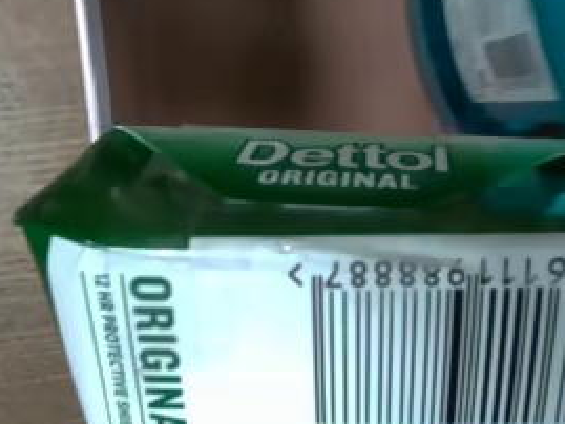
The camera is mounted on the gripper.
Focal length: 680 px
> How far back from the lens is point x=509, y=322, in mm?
54 millimetres
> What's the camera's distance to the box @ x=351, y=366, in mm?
57 millimetres
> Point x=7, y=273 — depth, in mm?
216 millimetres
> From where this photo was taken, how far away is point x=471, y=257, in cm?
5.2 centimetres
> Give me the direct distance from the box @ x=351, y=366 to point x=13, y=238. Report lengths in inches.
7.0 inches
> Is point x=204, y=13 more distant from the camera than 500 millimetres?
no
